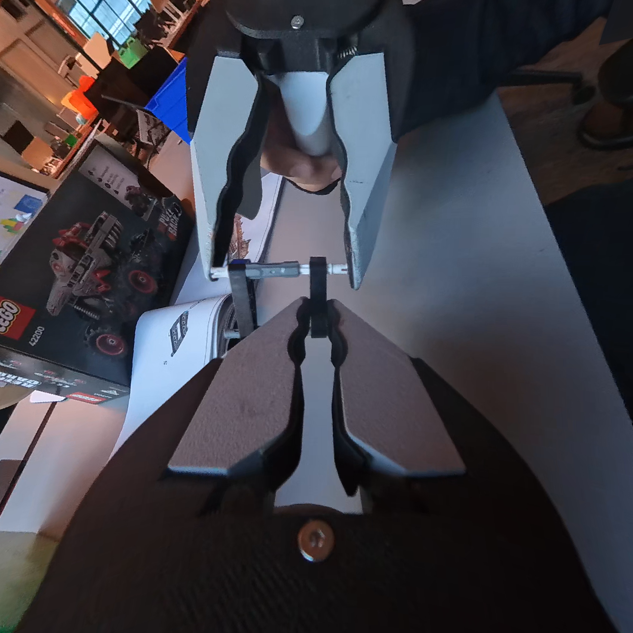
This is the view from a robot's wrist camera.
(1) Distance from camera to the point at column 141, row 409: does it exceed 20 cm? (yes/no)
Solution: yes
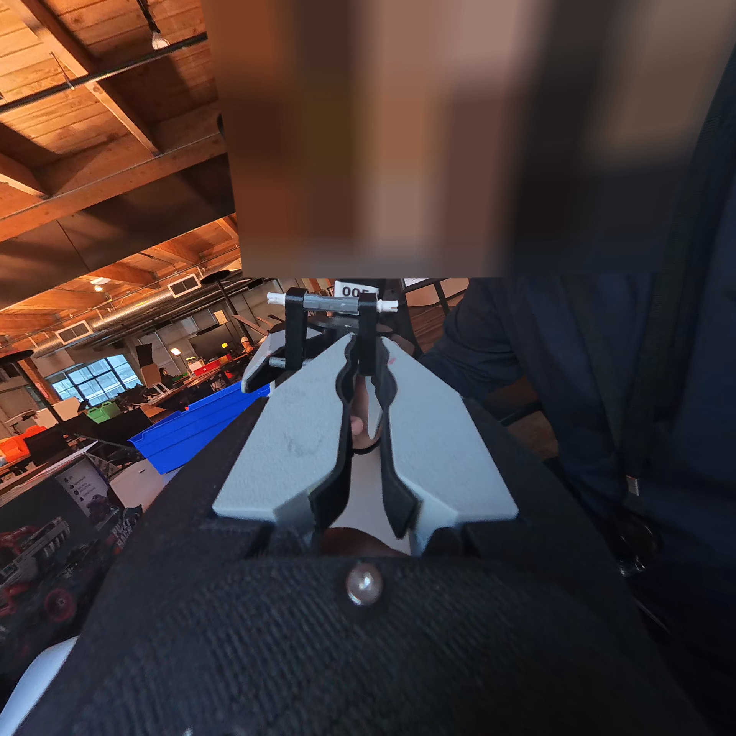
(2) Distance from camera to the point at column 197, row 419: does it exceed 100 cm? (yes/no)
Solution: no
